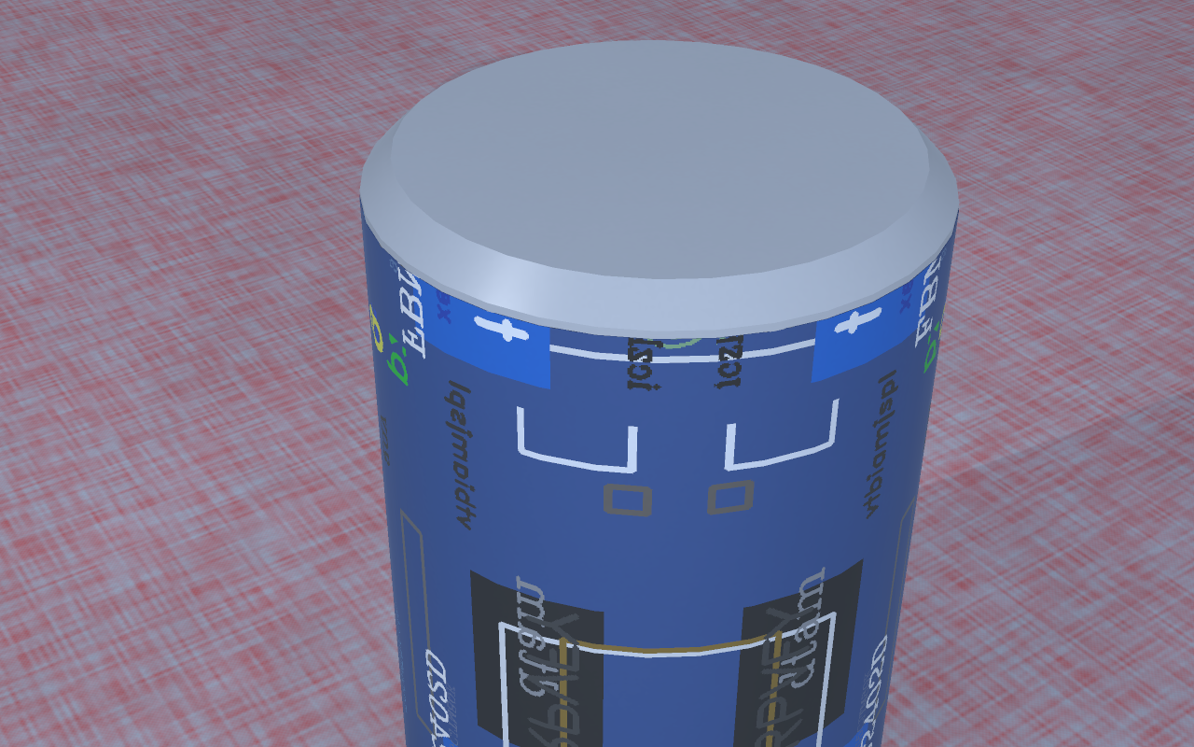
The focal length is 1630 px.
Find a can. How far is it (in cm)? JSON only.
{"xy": [652, 395], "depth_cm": 17.7}
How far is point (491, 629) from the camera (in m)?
0.205
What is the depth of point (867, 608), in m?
0.211
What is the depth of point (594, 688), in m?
0.203
